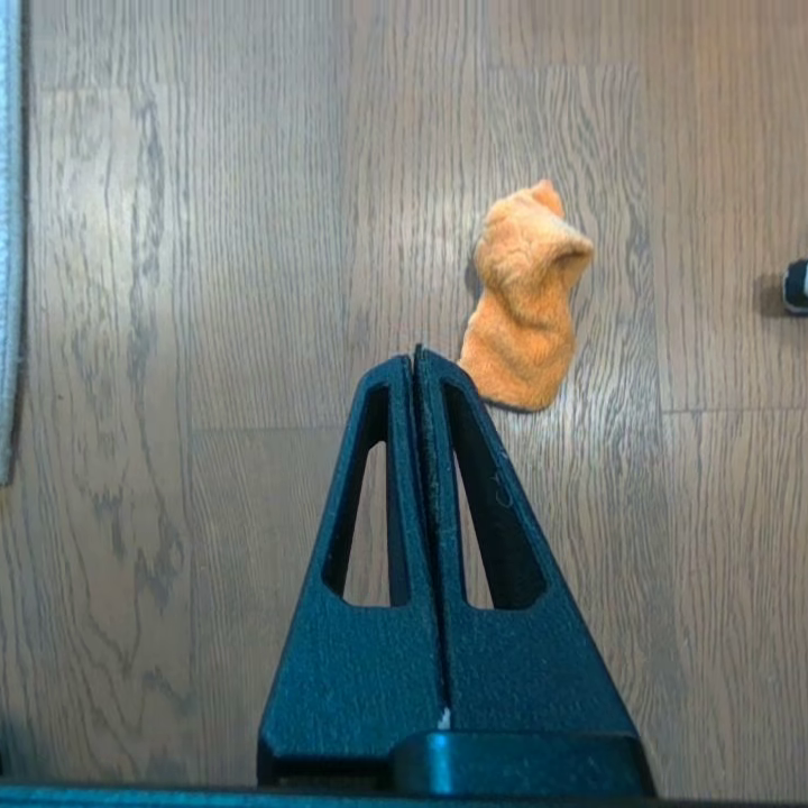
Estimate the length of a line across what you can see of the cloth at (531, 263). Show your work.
Actual size ≈ 18.5 cm
Edges: (503, 406), (548, 182)
Apparent size = √((548 - 503)² + (406 - 182)²) = 228 px
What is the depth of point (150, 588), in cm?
57.4
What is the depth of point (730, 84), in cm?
60.3
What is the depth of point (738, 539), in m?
0.568
